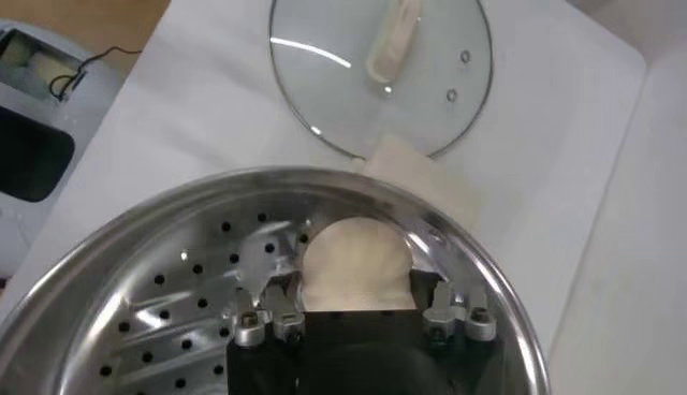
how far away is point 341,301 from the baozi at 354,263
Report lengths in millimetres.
26 millimetres
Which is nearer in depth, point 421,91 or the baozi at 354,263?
the baozi at 354,263
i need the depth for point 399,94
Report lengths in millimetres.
430 millimetres
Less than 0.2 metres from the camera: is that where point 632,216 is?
no
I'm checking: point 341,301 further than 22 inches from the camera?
no
